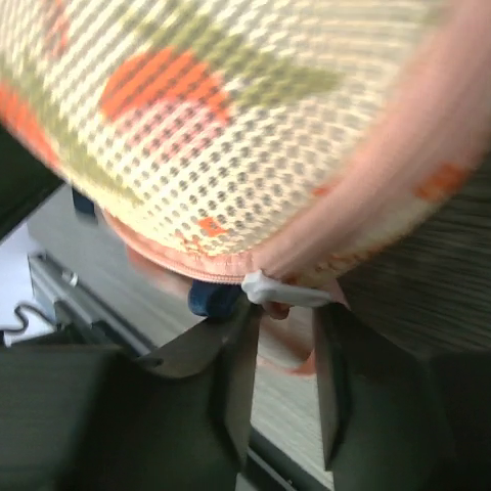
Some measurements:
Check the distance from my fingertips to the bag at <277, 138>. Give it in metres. Around 0.079 metres to the bag at <277, 138>.
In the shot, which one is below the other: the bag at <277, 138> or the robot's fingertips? The robot's fingertips appear below the bag at <277, 138> in the shot.
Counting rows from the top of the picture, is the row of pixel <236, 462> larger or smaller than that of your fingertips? The row number is larger for pixel <236, 462>.
